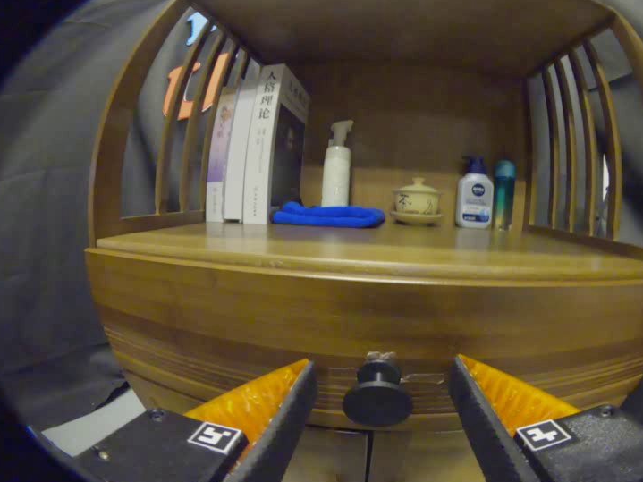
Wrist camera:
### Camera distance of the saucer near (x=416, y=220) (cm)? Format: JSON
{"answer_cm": 41.0}

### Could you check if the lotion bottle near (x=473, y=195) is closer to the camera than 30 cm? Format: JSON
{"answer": false}

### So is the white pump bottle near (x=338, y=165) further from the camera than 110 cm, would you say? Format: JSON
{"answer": false}

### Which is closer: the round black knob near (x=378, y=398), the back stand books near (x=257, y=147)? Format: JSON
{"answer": "round black knob"}

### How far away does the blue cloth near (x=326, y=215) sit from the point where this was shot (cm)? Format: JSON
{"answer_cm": 37.0}

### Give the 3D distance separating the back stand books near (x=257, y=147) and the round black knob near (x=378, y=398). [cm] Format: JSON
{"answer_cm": 36.5}

